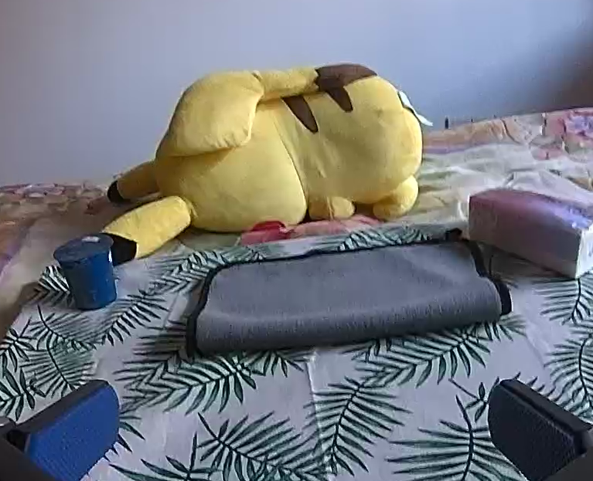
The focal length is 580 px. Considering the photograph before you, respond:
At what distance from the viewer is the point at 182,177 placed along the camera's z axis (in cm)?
78.3

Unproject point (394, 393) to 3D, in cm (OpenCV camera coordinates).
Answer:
(7.7, 12.1, 43.8)

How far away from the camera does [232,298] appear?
0.589 m

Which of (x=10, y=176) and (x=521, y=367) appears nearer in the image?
(x=521, y=367)

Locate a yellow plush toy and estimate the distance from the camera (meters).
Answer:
(295, 158), 0.810 meters

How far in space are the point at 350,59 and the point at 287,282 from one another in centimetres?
133.5

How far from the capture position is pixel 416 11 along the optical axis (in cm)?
171.7

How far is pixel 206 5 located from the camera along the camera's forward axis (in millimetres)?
1689

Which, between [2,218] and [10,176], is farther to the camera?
[10,176]

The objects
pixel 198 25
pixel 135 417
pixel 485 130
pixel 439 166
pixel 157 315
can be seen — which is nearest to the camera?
pixel 135 417

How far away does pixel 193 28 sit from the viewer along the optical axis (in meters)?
1.719

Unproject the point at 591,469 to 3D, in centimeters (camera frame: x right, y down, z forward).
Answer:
(4.6, 3.6, 7.6)

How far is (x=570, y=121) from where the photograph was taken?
1084 millimetres

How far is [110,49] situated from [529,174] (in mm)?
1387

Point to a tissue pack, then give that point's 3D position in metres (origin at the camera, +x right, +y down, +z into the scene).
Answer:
[543, 228], at (0.267, -0.014, 0.584)

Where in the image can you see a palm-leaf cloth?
(303, 436)

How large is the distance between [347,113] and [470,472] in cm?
56.9

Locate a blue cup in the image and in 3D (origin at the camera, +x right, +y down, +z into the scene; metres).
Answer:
[86,270], at (-0.227, 0.032, 0.594)

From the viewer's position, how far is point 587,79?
1.805m

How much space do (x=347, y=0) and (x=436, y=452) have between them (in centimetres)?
160.9

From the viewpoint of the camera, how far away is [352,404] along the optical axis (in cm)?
43.1
